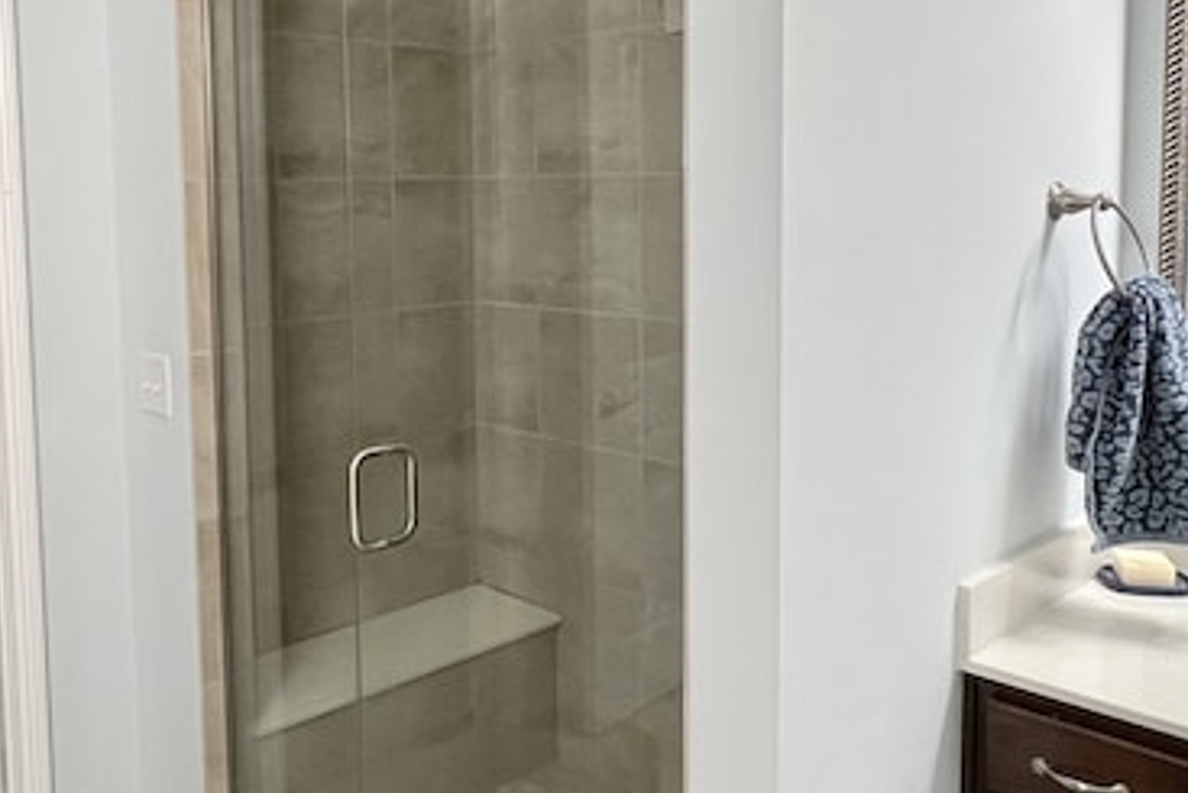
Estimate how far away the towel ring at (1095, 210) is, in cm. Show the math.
Edges: (1056, 181), (1146, 274)
True size ~ 20.8 cm
Size in pixels = sqrt((1146 - 1056)**2 + (274 - 181)**2) = 129 px
Focal length ~ 1120 px
Depth = focal length * true size / size in pixels = 1120 * 20.8 / 129 = 180.6 cm
